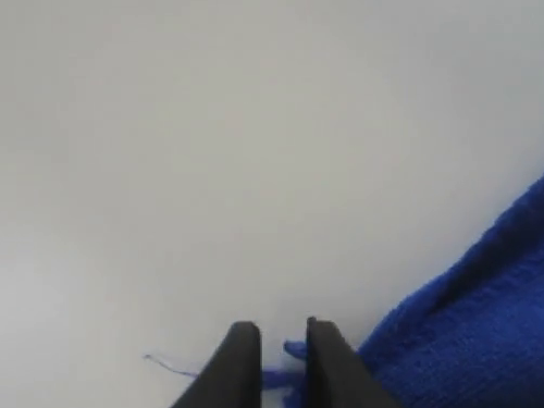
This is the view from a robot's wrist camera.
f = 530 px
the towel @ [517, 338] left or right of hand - right
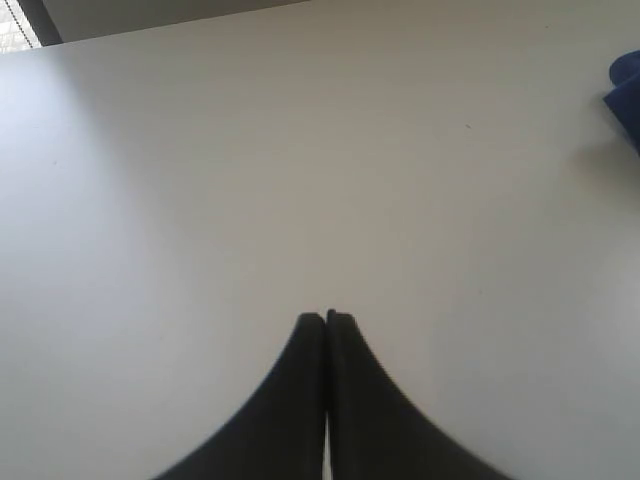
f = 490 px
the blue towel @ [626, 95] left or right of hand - right
